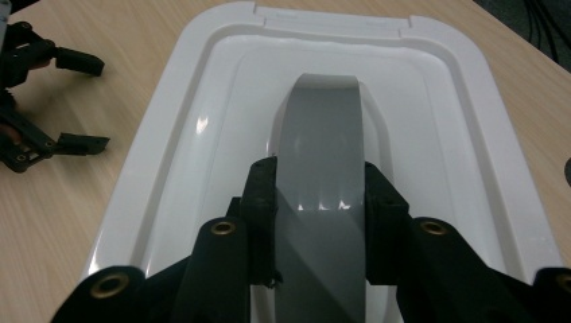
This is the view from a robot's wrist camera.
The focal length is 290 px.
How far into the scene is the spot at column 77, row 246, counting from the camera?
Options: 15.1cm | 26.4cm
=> 26.4cm
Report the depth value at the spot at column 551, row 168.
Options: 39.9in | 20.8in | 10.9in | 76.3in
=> 10.9in
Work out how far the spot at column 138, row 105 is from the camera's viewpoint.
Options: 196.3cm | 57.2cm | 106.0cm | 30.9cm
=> 30.9cm
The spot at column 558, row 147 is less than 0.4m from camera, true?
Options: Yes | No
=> Yes
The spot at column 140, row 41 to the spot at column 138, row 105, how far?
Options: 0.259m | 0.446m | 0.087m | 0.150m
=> 0.087m
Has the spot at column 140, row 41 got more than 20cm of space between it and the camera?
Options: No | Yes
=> Yes
